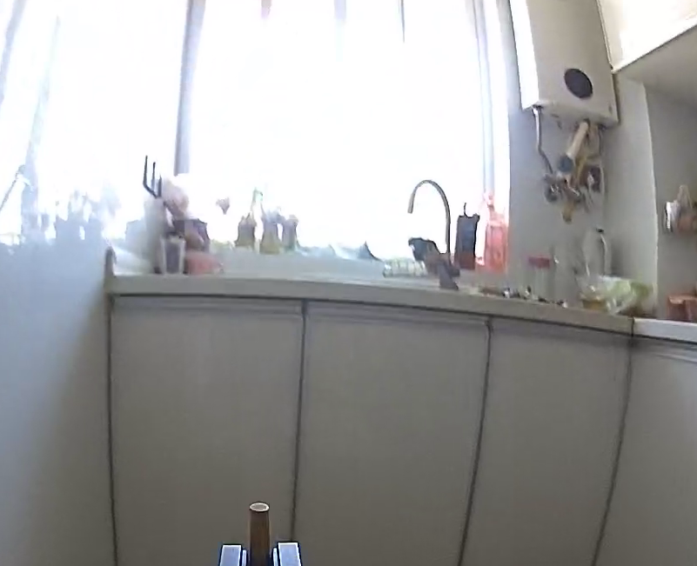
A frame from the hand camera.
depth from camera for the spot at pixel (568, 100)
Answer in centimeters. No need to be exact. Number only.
168
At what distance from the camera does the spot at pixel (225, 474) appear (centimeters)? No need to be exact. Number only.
105
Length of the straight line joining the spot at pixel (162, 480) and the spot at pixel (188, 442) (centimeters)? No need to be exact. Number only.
10
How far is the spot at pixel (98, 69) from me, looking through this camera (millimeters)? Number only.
913
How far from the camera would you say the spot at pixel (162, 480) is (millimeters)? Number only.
1035
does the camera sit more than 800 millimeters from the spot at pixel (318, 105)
Yes.
